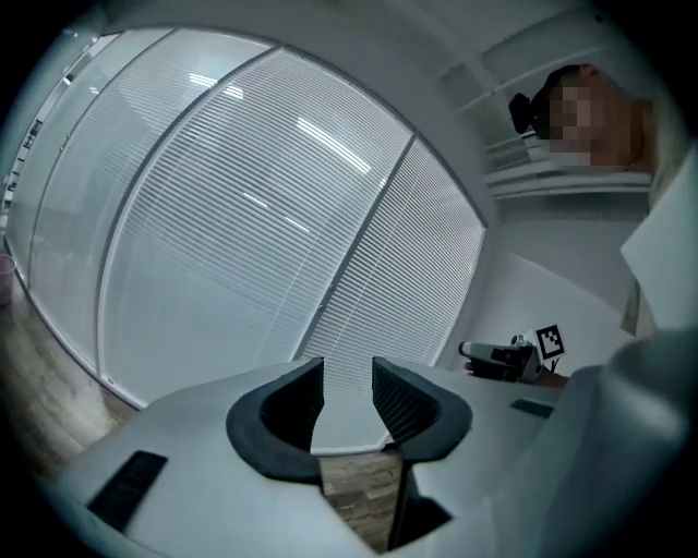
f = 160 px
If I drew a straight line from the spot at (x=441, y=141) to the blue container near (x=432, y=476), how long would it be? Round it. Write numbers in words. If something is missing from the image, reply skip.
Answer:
skip
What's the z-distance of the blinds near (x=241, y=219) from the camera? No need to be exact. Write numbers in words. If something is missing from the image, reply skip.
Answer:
Six hundred twenty-three millimetres
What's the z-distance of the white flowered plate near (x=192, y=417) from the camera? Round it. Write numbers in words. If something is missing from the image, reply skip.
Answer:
skip
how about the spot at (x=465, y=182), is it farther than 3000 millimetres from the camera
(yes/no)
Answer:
No
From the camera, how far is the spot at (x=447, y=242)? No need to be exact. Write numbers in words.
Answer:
One thousand one hundred forty-four millimetres
